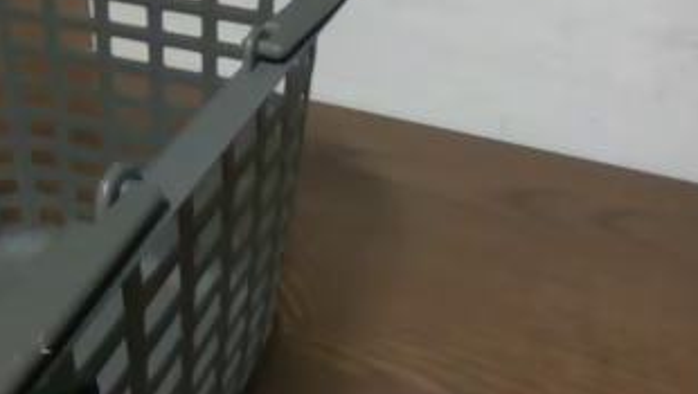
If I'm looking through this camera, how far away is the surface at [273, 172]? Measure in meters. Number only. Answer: 0.349
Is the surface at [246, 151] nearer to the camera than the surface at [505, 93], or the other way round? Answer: surface at [246, 151]
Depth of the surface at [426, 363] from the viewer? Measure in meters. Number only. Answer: 0.506
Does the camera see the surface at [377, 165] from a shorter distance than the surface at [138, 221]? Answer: No
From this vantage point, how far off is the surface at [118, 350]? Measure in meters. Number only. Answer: 0.236
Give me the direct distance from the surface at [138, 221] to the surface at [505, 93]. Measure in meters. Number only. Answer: 0.610
